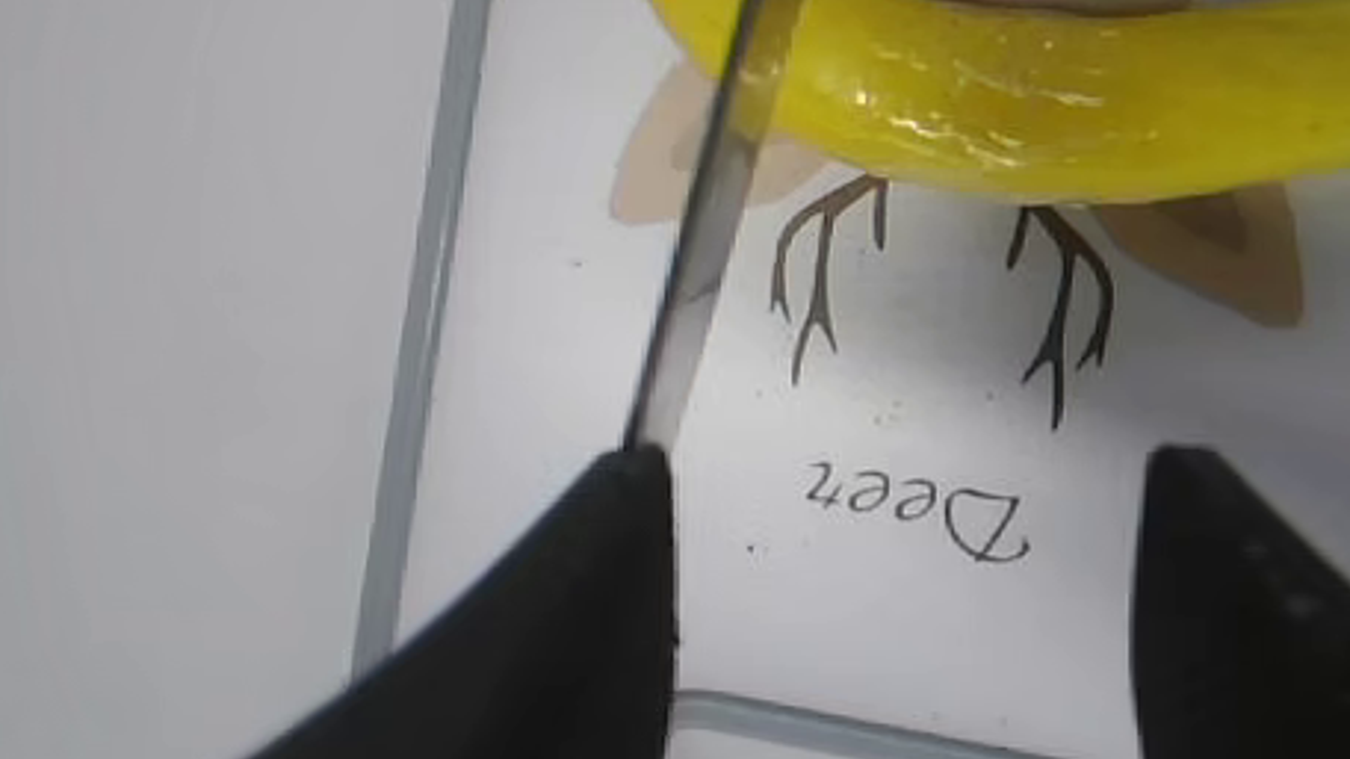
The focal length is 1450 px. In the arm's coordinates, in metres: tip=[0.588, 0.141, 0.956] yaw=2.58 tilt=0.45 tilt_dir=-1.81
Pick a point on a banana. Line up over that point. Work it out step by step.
Banana: at (1014, 104)
Spot straight below the gripper: (1016, 385)
Error right in the picture ~ 0.002 m
Error up in the picture ~ 0.053 m
Picture right, in the arm's axes = (cos(yaw), sin(yaw)) = (cos(2.58), sin(2.58)) = (-0.846, 0.533)
Picture up, in the arm's axes = (-sin(yaw), cos(yaw)) = (-0.533, -0.846)
Move = error right * picture right + error up * picture up = 0.002 * (-0.846, 0.533) + 0.053 * (-0.533, -0.846) = (-0.030, -0.044) m
Target = tip + move = (0.588, 0.141) + (-0.030, -0.044) = (0.558, 0.097) m
Length of the move = sqrt((-0.030)**2 + (-0.044)**2) = 0.053 m
Already lined up (within 0.02 m)? 0.053 >= 0.02, so no
